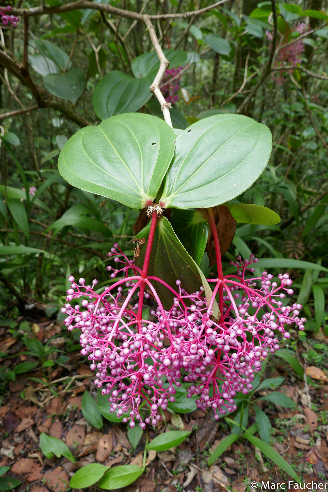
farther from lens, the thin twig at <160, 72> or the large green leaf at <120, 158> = The thin twig
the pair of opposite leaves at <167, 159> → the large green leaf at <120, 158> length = 9.0 cm
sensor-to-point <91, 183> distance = 50.2 cm
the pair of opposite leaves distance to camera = 50.1 cm
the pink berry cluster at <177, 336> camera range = 46.4 cm
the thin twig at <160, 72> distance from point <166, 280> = 38.8 cm
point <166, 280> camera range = 56.2 cm
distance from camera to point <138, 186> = 51.7 cm
